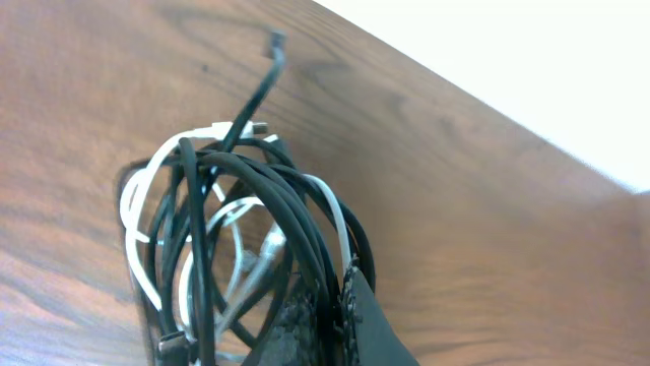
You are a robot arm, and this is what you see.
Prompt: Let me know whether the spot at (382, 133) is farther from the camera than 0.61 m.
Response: no

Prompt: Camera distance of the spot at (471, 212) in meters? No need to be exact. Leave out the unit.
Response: 0.36

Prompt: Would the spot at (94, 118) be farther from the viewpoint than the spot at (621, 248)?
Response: no

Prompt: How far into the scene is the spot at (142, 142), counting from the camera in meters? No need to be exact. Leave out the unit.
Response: 0.25

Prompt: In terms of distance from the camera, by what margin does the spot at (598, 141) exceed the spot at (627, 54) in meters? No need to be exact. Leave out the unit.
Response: 0.10

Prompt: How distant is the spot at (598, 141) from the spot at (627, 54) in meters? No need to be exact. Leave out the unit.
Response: 0.14

